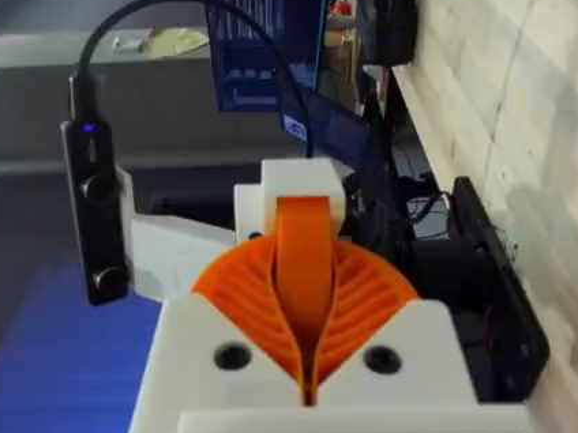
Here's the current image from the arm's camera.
depth check: the surface at (168, 37) beyond the surface at (126, 281)?
Yes
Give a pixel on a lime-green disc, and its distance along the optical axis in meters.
No lime-green disc visible
Straight-line distance, the surface at (211, 180) to the surface at (53, 57) in meters?
~1.20 m
how far apart the orange wedge @ (307, 243) and the surface at (66, 264)
(Unit: meters)
~3.07 m
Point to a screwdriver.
Not in view
